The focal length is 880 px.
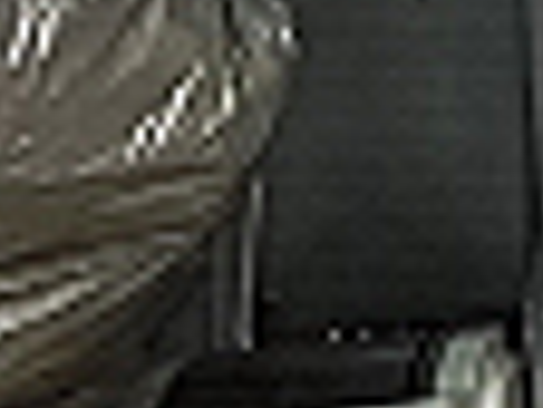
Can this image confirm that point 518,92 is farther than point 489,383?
Yes

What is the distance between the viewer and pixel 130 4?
0.278 metres

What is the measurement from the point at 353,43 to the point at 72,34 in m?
0.305

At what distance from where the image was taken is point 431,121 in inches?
19.77

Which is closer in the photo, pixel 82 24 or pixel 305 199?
pixel 82 24

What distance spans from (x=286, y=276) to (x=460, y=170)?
0.124 meters

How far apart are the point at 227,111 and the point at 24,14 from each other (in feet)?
0.227

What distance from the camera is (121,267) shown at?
29.9 cm

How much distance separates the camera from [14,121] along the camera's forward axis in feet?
0.873

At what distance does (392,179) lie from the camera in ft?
1.668

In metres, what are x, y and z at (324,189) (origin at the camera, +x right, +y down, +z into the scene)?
(0.032, -0.009, 0.533)

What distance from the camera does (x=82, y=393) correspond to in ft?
1.029

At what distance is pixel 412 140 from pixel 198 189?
23.0cm

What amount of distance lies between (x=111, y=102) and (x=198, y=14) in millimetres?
42

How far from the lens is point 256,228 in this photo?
21.66 inches

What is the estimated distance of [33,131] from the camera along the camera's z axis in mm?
270

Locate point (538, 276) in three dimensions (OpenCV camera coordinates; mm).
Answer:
(122, 33, 391)

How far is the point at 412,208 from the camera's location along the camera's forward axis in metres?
0.495

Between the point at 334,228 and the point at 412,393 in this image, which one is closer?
the point at 412,393

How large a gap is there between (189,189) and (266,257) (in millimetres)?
244

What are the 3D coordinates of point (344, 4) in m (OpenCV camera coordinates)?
(0.046, -0.124, 0.562)
